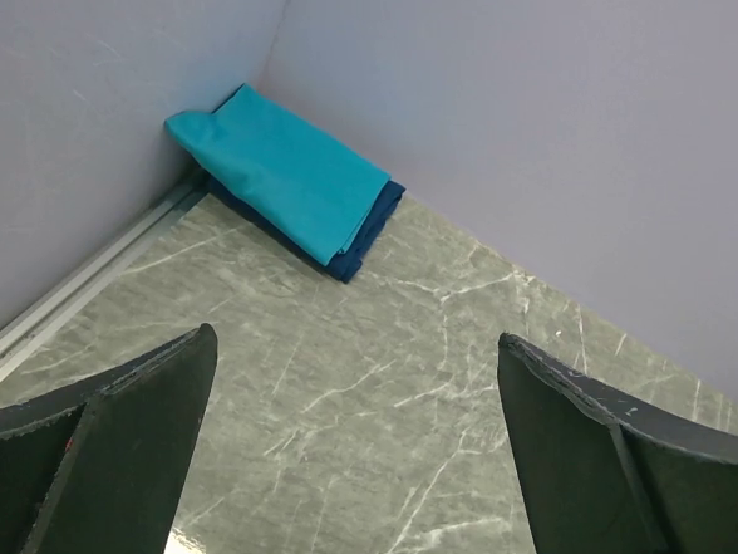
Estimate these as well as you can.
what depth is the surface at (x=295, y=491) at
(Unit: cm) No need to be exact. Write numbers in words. forty-three centimetres
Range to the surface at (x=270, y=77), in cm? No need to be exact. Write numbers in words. seventy-one centimetres
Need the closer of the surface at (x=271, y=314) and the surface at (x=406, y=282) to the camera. the surface at (x=271, y=314)
